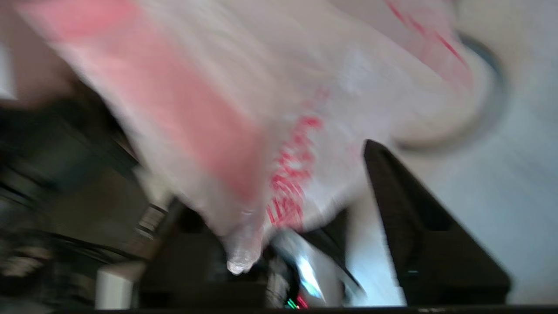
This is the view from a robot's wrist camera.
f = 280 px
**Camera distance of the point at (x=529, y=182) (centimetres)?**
59.3 centimetres

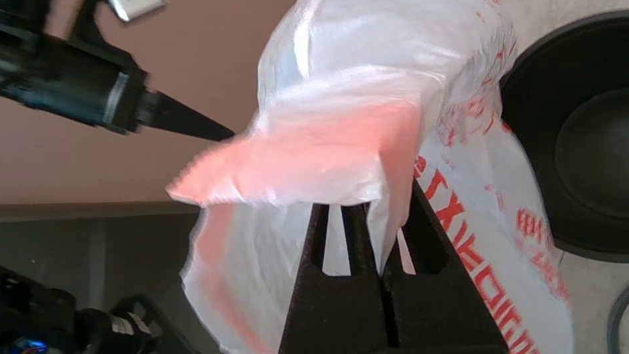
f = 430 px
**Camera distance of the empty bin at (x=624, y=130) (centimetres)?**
60.8 centimetres

